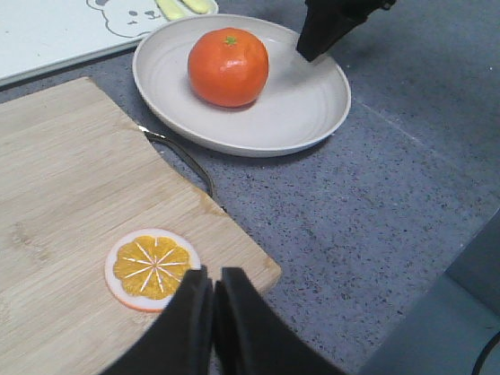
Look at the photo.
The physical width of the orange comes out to 3 inches.
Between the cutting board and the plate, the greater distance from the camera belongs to the plate.
